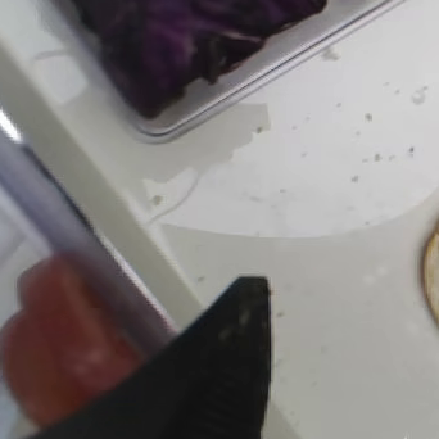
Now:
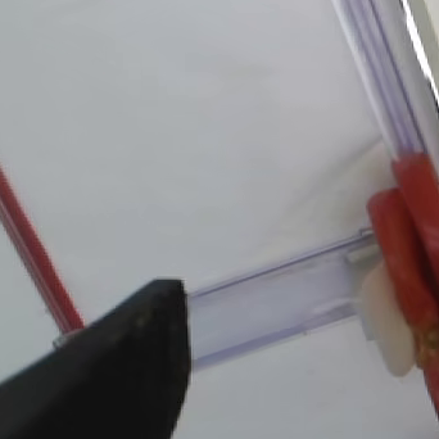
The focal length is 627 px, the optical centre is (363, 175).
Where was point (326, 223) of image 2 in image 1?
out of view
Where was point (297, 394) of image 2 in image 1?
out of view
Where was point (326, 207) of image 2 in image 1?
out of view
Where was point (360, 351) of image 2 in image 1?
out of view
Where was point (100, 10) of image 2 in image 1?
out of view
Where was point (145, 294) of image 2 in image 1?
on the gripper
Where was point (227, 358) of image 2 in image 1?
out of view
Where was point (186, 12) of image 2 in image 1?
out of view
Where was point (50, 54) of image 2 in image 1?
out of view
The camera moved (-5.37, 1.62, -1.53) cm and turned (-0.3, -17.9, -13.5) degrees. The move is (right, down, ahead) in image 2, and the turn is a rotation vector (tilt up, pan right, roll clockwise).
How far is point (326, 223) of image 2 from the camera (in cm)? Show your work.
In image 1: out of view, so can't triangulate
Depth by eye ≈ 26.7 cm
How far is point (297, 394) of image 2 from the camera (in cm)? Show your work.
In image 1: out of view, so can't triangulate
Depth by eye ≈ 28.9 cm
